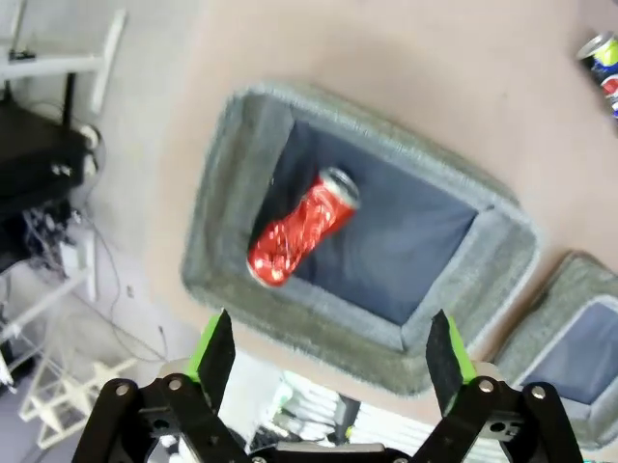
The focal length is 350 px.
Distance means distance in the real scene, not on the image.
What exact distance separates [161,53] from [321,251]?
1.262m

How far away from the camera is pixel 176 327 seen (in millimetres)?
1744

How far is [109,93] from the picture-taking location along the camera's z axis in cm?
130.5

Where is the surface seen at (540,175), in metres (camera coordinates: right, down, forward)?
(0.228, -0.062, 0.298)

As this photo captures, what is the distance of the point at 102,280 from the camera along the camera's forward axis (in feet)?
5.796

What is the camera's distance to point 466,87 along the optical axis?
0.938ft

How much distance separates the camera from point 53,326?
2.179 meters

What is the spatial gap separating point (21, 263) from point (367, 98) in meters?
2.802

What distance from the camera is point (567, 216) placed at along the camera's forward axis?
30.5 cm

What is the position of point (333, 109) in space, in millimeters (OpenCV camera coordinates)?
(15, -97, 254)

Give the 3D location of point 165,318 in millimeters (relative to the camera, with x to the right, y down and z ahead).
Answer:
(-794, 441, 1739)

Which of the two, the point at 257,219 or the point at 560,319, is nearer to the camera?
the point at 560,319

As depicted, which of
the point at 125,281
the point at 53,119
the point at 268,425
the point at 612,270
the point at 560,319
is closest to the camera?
the point at 560,319

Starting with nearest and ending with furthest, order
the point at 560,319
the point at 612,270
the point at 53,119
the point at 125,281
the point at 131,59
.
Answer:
the point at 560,319 < the point at 612,270 < the point at 131,59 < the point at 53,119 < the point at 125,281

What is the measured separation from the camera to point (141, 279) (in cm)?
167.2

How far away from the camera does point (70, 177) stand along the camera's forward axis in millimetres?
1288

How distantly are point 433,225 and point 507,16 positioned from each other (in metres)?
0.225

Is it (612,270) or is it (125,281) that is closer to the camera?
(612,270)

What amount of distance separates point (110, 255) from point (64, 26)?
4.147ft

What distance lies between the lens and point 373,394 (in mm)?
454

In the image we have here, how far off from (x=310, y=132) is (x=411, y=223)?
0.444ft

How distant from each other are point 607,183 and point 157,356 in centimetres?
218.8
